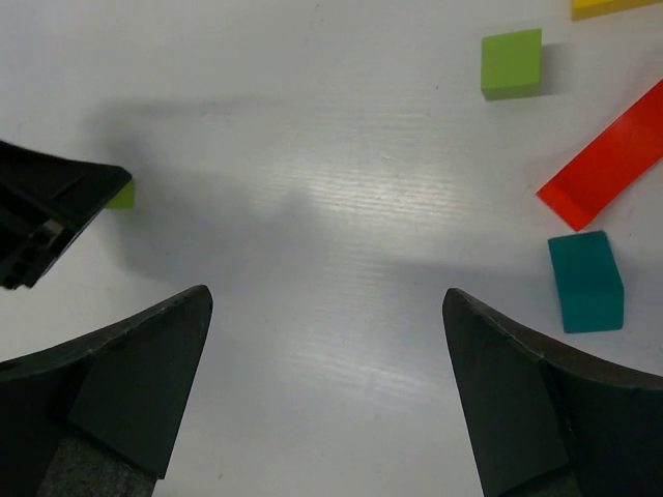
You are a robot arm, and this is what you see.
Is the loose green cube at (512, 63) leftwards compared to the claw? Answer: No.
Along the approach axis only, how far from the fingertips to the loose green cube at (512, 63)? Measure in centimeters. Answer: 10 cm.
